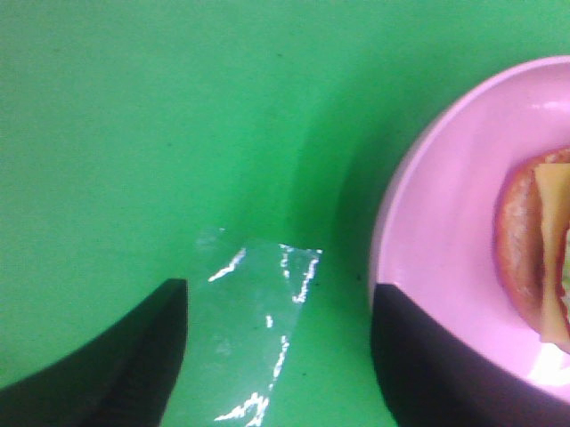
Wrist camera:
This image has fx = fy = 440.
Query: the depth at the spot at (311, 21), in millimeters?
Result: Looking through the camera, the spot at (311, 21) is about 217 mm away.
Query: the depth at the pink plate near (435, 240), in millimeters?
Result: Looking through the camera, the pink plate near (435, 240) is about 214 mm away.
Query: the depth at the spot at (322, 316), in millimeters?
Result: Looking through the camera, the spot at (322, 316) is about 220 mm away.
Query: the depth at the spot at (237, 412), in millimeters?
Result: Looking through the camera, the spot at (237, 412) is about 213 mm away.
Query: the depth at the spot at (453, 77), in millimeters?
Result: Looking through the camera, the spot at (453, 77) is about 235 mm away.
Query: the depth at the spot at (91, 401), in millimeters?
Result: Looking through the camera, the spot at (91, 401) is about 61 mm away.
Query: How much farther off is the spot at (244, 125) than the spot at (470, 364), in millimeters?
Result: The depth offset of the spot at (244, 125) relative to the spot at (470, 364) is 127 mm.
Query: If you measured straight from the spot at (91, 401) to the pink plate near (435, 240) with a ruler, what would you get, in millimeters?
Result: distance from the spot at (91, 401) to the pink plate near (435, 240) is roughly 182 mm
